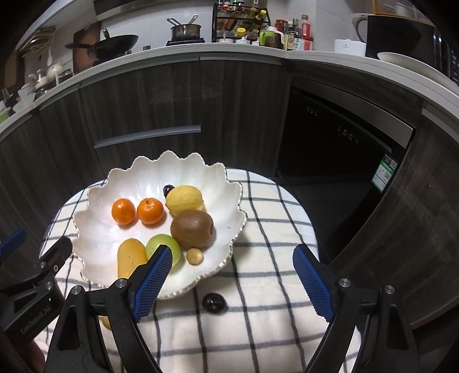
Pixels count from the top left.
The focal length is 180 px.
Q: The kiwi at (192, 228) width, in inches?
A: About 2.5in.
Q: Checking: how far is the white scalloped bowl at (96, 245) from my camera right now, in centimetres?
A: About 21.9cm.
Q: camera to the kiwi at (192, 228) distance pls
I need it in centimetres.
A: About 22.8cm.
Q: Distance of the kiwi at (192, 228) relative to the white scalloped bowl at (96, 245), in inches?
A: About 6.8in.
